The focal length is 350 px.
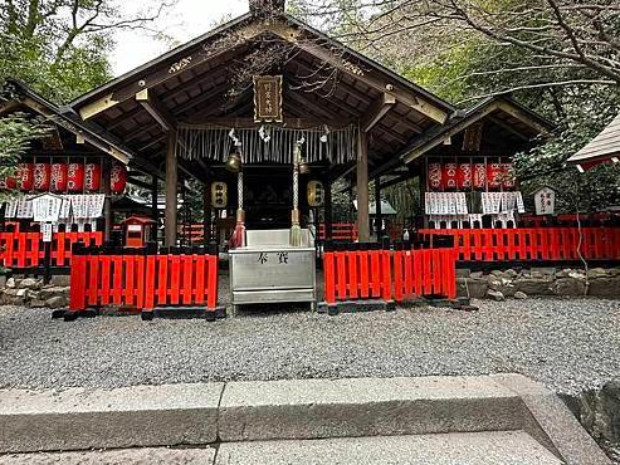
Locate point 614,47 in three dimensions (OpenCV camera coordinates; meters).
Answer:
(5.05, -3.12, 6.13)

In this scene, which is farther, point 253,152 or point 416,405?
point 253,152

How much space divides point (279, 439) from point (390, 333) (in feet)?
7.47

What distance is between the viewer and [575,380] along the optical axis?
3.46 metres

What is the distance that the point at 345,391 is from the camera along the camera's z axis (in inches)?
119

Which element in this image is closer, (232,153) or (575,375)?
(575,375)

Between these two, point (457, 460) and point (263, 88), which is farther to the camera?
point (263, 88)

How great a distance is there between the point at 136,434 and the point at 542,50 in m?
7.72

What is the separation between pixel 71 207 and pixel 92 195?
1.85 feet

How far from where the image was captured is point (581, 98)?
9.71 meters

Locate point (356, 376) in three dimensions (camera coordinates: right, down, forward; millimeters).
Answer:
(414, 1321, 3361)

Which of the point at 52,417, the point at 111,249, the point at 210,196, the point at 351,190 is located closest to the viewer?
the point at 52,417

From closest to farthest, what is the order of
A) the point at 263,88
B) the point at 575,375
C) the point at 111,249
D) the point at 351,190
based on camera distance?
the point at 575,375 < the point at 111,249 < the point at 263,88 < the point at 351,190

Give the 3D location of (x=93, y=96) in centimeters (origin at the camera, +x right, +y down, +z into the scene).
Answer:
(-355, -224, 538)

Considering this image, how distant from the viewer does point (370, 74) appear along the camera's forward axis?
19.8ft

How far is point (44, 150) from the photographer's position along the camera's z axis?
802cm

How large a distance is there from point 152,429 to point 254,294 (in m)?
2.94

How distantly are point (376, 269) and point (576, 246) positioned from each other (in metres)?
4.87

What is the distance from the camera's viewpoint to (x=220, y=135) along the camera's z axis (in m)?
7.23

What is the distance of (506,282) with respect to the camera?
7.25 m

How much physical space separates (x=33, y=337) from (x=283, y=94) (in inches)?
239

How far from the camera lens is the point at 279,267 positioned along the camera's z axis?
18.5 feet

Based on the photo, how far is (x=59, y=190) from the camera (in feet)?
26.8
